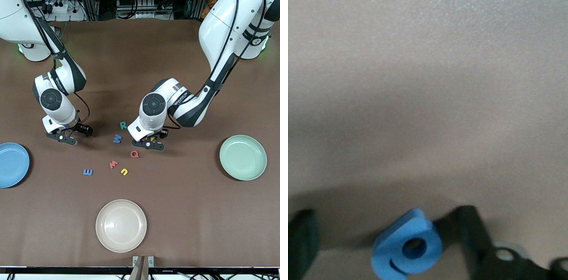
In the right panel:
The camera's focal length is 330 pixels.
how do i move the hand so it points straight at the small blue letter located at (x=408, y=249), left/right and up/down
I need it in meters. A rough figure will do.
Answer: right by 0.01 m and down by 0.01 m
